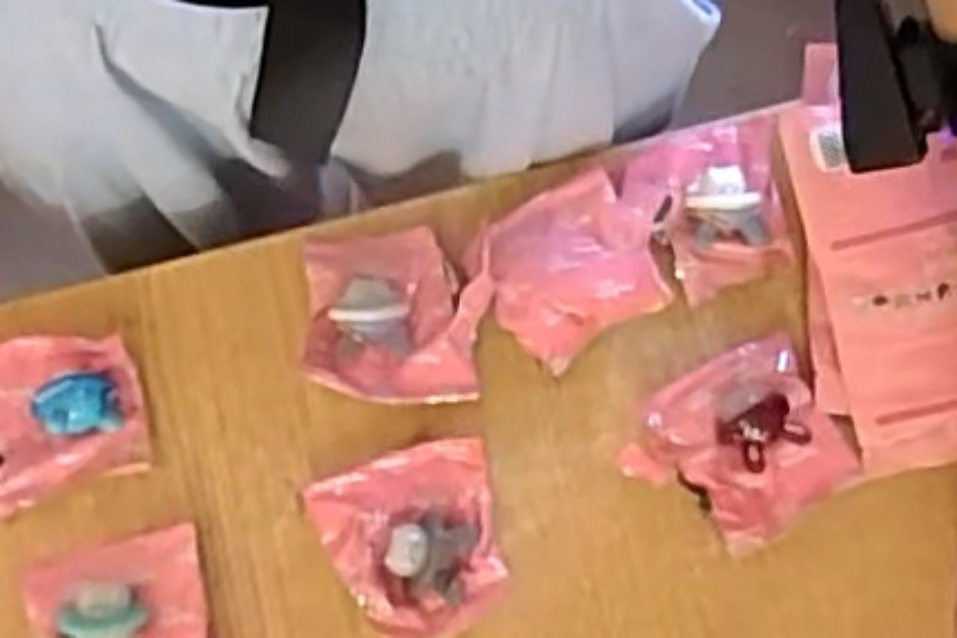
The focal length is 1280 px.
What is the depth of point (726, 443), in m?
0.533
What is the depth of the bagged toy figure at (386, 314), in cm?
56.0
